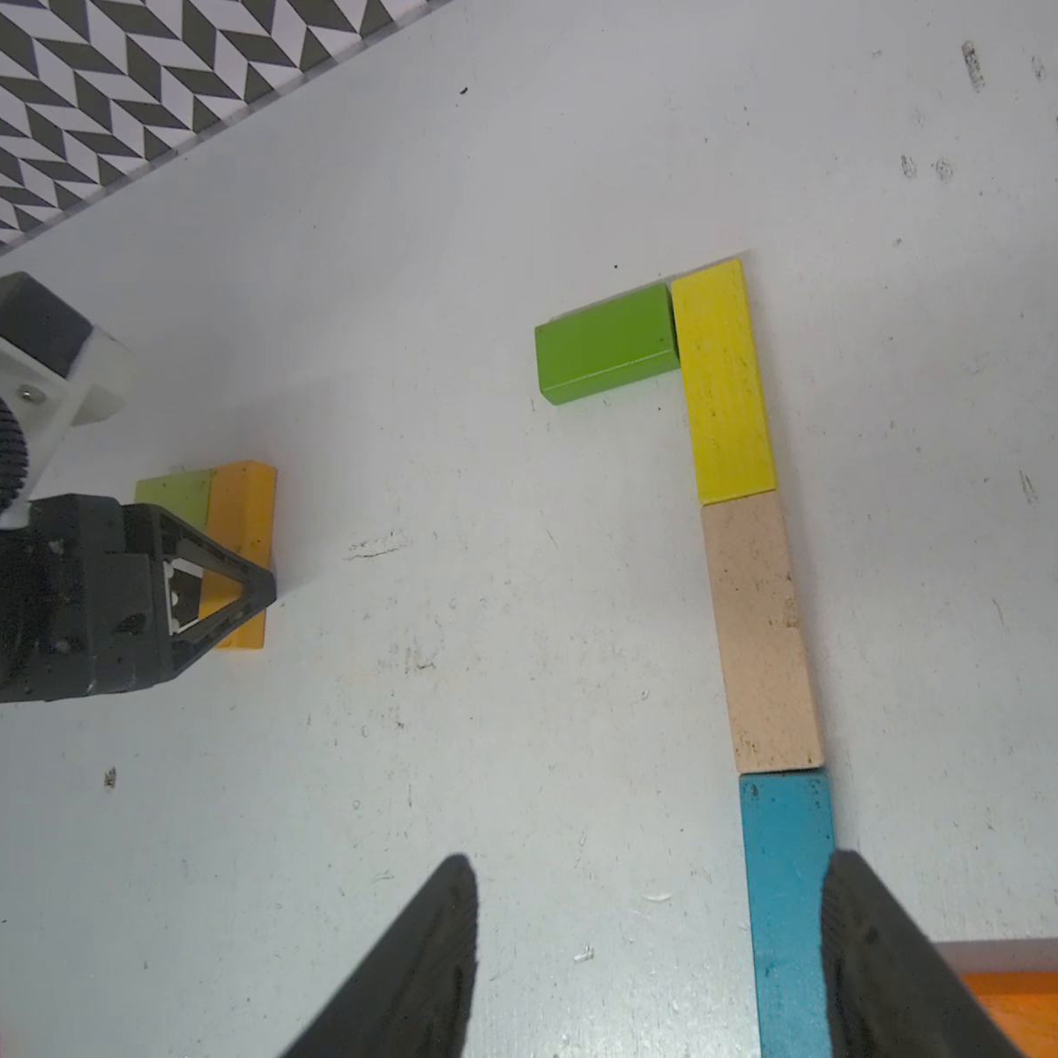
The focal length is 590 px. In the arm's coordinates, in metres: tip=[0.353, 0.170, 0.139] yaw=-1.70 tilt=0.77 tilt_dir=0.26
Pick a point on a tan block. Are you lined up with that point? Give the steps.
Tan block: at (761, 632)
Going straight down, the gripper lands at: (739, 793)
Gap right in the image ≈ 0.010 m
Gap up in the image ≈ 0.049 m
Image right, in the arm's axes = (cos(yaw), sin(yaw)) = (cos(-1.70), sin(-1.70)) = (-0.129, -0.992)
Image up, in the arm's axes = (-sin(yaw), cos(yaw)) = (0.992, -0.129)
Move = gap right × image right + gap up × image up = 0.010 × (-0.129, -0.992) + 0.049 × (0.992, -0.129) = (0.047, -0.016) m
New position = tip + move = (0.353, 0.170) + (0.047, -0.016) = (0.400, 0.154) m
Length of the move = √(0.047² + (-0.016)²) = 0.050 m
Lined up (within 0.02 m)? 0.050 ≥ 0.02, so no
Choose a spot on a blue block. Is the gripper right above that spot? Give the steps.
Blue block: at (790, 879)
Going straight down, the gripper lands at: (739, 793)
Gap right in the image ≈ 0.015 m
Gap up in the image ≈ -0.023 m
Image right, in the arm's axes = (cos(yaw), sin(yaw)) = (cos(-1.70), sin(-1.70)) = (-0.129, -0.992)
Image up, in the arm's axes = (-sin(yaw), cos(yaw)) = (0.992, -0.129)
Move = gap right × image right + gap up × image up = 0.015 × (-0.129, -0.992) + (-0.023) × (0.992, -0.129) = (-0.025, -0.012) m
New position = tip + move = (0.353, 0.170) + (-0.025, -0.012) = (0.328, 0.158) m
Length of the move = √((-0.025)² + (-0.012)²) = 0.028 m
Lined up (within 0.02 m)? 0.028 ≥ 0.02, so no
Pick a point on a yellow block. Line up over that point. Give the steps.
Yellow block: at (722, 380)
Going straight down, the gripper lands at: (739, 793)
Gap right in the image ≈ 0.001 m
Gap up in the image ≈ 0.137 m
Image right, in the arm's axes = (cos(yaw), sin(yaw)) = (cos(-1.70), sin(-1.70)) = (-0.129, -0.992)
Image up, in the arm's axes = (-sin(yaw), cos(yaw)) = (0.992, -0.129)
Move = gap right × image right + gap up × image up = 0.001 × (-0.129, -0.992) + 0.137 × (0.992, -0.129) = (0.136, -0.019) m
New position = tip + move = (0.353, 0.170) + (0.136, -0.019) = (0.489, 0.151) m
Length of the move = √(0.136² + (-0.019)²) = 0.137 m
Already lined up (within 0.02 m)? 0.137 ≥ 0.02, so no
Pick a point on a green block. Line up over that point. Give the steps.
Green block: at (604, 341)
Going straight down, the gripper lands at: (739, 793)
Gap right in the image ≈ -0.045 m
Gap up in the image ≈ 0.159 m
Image right, in the arm's axes = (cos(yaw), sin(yaw)) = (cos(-1.70), sin(-1.70)) = (-0.129, -0.992)
Image up, in the arm's axes = (-sin(yaw), cos(yaw)) = (0.992, -0.129)
Move = gap right × image right + gap up × image up = -0.045 × (-0.129, -0.992) + 0.159 × (0.992, -0.129) = (0.164, 0.024) m
New position = tip + move = (0.353, 0.170) + (0.164, 0.024) = (0.517, 0.194) m
Length of the move = √(0.164² + 0.024²) = 0.166 m
Already lined up (within 0.02 m)? 0.166 ≥ 0.02, so no
